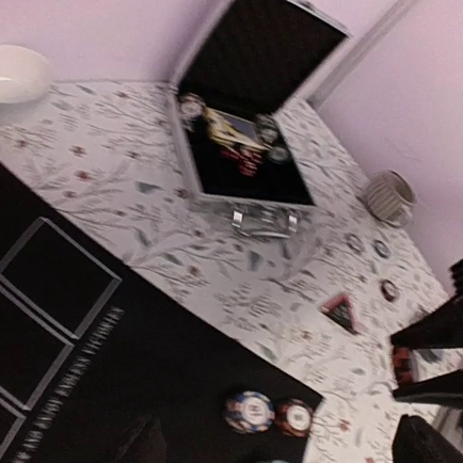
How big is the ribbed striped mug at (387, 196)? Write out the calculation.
Physical size ≈ 11.3 cm
Opposite edges: (371, 180), (411, 220)
Apparent size = sqrt((411 - 371)^2 + (220 - 180)^2) = 57 px
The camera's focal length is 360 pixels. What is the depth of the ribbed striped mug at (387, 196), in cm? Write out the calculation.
Distance from the camera = focal length * physical size / apparent size = 360 * 11.3 / 57 = 71.4 cm
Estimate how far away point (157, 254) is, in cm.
37.8
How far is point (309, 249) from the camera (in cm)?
53.6
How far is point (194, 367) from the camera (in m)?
0.33
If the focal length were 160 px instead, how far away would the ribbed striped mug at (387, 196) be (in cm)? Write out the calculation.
Distance from the camera = focal length * physical size / apparent size = 160 * 11.3 / 57 = 31.7 cm
